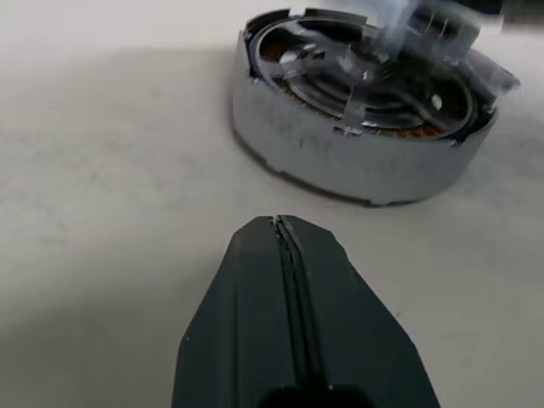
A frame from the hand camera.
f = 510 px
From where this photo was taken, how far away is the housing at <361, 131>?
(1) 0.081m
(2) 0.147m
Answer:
(2) 0.147m
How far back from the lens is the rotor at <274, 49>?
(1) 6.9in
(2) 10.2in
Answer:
(1) 6.9in
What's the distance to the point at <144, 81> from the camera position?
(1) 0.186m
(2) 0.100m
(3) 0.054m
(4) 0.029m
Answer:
(1) 0.186m
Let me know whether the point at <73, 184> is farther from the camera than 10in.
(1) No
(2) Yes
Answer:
(1) No
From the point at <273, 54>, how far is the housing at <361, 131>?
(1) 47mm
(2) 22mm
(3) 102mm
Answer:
(1) 47mm
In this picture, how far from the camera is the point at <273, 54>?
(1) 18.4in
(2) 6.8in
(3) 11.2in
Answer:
(2) 6.8in
